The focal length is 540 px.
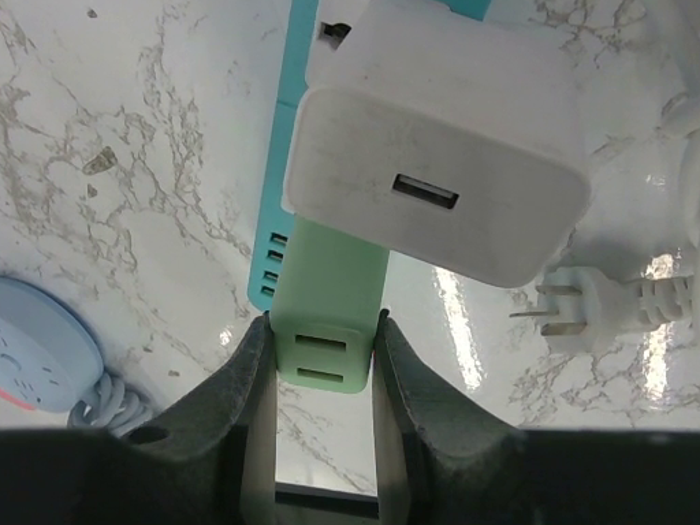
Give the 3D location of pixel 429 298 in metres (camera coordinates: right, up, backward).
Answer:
(0.036, -0.016, -0.243)

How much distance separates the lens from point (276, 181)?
7.13 inches

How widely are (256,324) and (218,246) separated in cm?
13.4

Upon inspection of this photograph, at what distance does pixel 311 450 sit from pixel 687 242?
0.908 feet

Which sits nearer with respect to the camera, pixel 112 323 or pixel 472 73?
pixel 472 73

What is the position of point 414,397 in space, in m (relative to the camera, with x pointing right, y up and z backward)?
(0.011, -0.022, -0.089)

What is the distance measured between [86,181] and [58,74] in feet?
0.181

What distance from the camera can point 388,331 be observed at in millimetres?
127

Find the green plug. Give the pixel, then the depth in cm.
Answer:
(331, 278), 13.1 cm

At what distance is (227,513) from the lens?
66 millimetres

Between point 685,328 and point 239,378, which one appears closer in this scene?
point 239,378

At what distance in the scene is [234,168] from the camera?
8.77 inches

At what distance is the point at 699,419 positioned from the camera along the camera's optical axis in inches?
9.80

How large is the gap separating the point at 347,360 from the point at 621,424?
7.73 inches

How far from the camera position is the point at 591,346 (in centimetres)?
19.0

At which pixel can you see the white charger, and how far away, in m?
(434, 183), 0.099 m

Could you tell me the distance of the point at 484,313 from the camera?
24.0 cm

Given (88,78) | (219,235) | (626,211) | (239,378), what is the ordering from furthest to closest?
(219,235) → (88,78) → (626,211) → (239,378)

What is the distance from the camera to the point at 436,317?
0.251 metres
